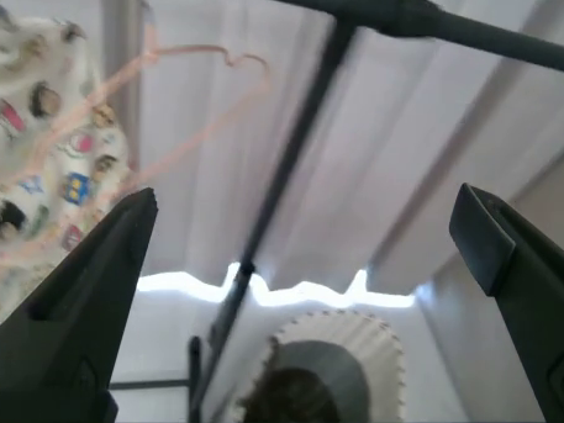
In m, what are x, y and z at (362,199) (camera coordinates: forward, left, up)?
(1.156, -0.233, 0.036)

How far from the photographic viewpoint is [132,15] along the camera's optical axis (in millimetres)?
711

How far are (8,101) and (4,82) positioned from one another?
19 millimetres

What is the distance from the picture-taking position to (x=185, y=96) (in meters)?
0.834

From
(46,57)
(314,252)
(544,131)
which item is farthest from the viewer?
(314,252)

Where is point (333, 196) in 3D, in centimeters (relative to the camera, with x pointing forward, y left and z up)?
(113.7, -14.8, 4.3)

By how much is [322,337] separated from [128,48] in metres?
0.771

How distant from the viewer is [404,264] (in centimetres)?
145.7

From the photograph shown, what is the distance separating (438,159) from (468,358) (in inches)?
29.66

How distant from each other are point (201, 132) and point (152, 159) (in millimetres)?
146

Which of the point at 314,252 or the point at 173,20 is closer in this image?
the point at 173,20

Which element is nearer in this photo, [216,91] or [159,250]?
[216,91]

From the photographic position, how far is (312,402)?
1.110 metres

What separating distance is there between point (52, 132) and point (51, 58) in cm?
8.2

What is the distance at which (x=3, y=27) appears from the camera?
1.148 feet

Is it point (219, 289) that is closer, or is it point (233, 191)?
point (233, 191)

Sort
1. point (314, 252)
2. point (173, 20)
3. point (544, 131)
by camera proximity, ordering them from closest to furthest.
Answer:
point (173, 20), point (544, 131), point (314, 252)

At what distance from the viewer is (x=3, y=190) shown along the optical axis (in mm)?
391

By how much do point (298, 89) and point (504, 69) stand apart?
0.455 meters

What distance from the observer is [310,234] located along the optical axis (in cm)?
126.7

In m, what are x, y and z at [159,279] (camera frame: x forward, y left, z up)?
(1.312, 0.403, -0.224)

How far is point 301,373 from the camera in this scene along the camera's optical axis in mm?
1119

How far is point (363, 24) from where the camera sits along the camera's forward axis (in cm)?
30.3
